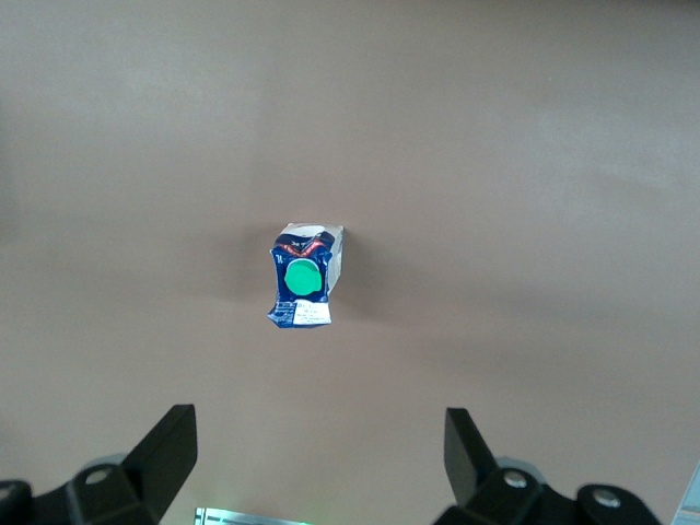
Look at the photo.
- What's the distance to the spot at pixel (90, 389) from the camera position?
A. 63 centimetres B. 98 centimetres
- A. 63 centimetres
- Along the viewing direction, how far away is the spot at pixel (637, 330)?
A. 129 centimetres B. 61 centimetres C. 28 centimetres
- B. 61 centimetres
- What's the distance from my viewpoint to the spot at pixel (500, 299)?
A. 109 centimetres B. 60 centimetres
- B. 60 centimetres
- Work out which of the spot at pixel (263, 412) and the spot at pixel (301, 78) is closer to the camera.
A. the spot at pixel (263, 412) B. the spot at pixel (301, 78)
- B. the spot at pixel (301, 78)
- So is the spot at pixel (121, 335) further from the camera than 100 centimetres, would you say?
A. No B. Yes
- A. No
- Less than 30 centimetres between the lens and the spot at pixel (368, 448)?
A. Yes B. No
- B. No
